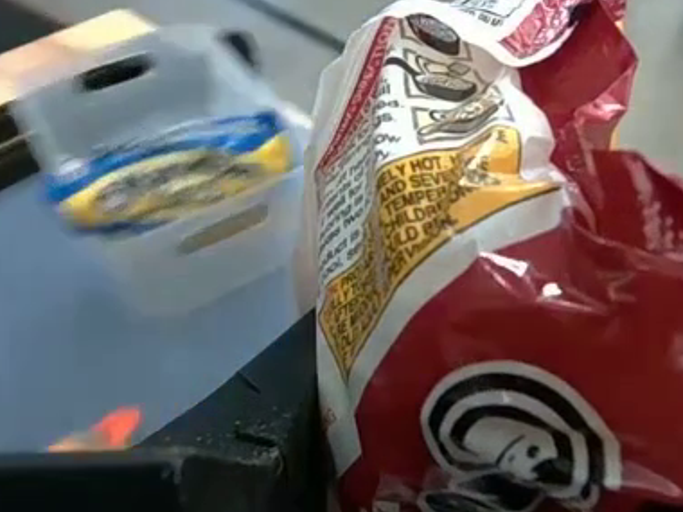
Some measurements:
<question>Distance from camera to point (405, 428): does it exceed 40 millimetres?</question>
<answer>Yes.</answer>
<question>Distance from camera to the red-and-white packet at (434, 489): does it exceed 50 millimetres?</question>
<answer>Yes.</answer>
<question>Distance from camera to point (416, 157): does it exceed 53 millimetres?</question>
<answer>Yes.</answer>
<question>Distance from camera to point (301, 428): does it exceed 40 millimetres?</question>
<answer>Yes.</answer>
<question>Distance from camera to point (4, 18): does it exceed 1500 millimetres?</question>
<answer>Yes.</answer>
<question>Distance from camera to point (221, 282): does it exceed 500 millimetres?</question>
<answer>No.</answer>
